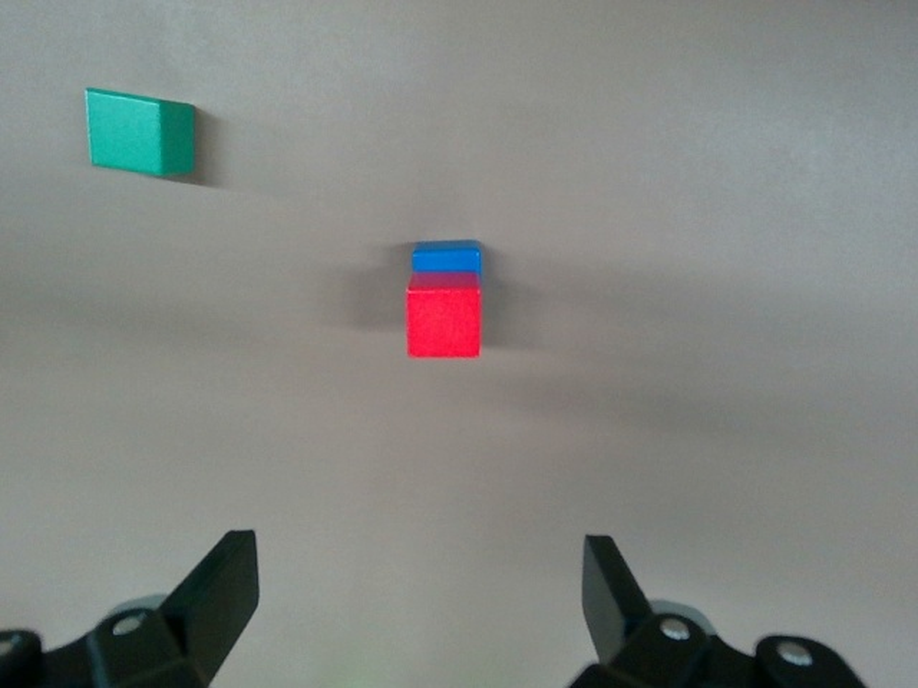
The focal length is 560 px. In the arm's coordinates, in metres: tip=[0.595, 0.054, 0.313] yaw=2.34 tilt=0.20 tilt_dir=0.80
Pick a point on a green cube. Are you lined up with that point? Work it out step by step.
Green cube: pixel (138, 132)
Spot straight below the gripper: (440, 337)
Error right in the image: about -0.200 m
Error up in the image: about 0.133 m
Image right, in the arm's axes = (cos(yaw), sin(yaw)) = (cos(2.34), sin(2.34)) = (-0.696, 0.718)
Image up, in the arm's axes = (-sin(yaw), cos(yaw)) = (-0.718, -0.696)
Move = error right * image right + error up * image up = -0.200 * (-0.696, 0.718) + 0.133 * (-0.718, -0.696) = (0.044, -0.236) m
Target = tip + move = (0.595, 0.054) + (0.044, -0.236) = (0.639, -0.182) m
Distance to move = sqrt(0.044^2 + (-0.236)^2) = 0.240 m
Lined up (within 0.02 m)? 0.240 >= 0.02, so no
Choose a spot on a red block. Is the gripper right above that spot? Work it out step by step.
Red block: pixel (441, 300)
Spot straight below the gripper: (440, 337)
Error right in the image: about 0.001 m
Error up in the image: about 0.025 m
Image right, in the arm's axes = (cos(yaw), sin(yaw)) = (cos(2.34), sin(2.34)) = (-0.696, 0.718)
Image up, in the arm's axes = (-sin(yaw), cos(yaw)) = (-0.718, -0.696)
Move = error right * image right + error up * image up = 0.001 * (-0.696, 0.718) + 0.025 * (-0.718, -0.696) = (-0.019, -0.017) m
Target = tip + move = (0.595, 0.054) + (-0.019, -0.017) = (0.576, 0.037) m
Distance to move = sqrt((-0.019)^2 + (-0.017)^2) = 0.025 m
Lined up (within 0.02 m)? 0.025 >= 0.02, so no
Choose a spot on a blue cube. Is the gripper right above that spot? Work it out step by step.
Blue cube: pixel (435, 257)
Spot straight below the gripper: (440, 337)
Error right in the image: about -0.004 m
Error up in the image: about 0.045 m
Image right, in the arm's axes = (cos(yaw), sin(yaw)) = (cos(2.34), sin(2.34)) = (-0.696, 0.718)
Image up, in the arm's axes = (-sin(yaw), cos(yaw)) = (-0.718, -0.696)
Move = error right * image right + error up * image up = -0.004 * (-0.696, 0.718) + 0.045 * (-0.718, -0.696) = (-0.030, -0.034) m
Target = tip + move = (0.595, 0.054) + (-0.030, -0.034) = (0.565, 0.020) m
Distance to move = sqrt((-0.030)^2 + (-0.034)^2) = 0.045 m
Lined up (within 0.02 m)? 0.045 >= 0.02, so no
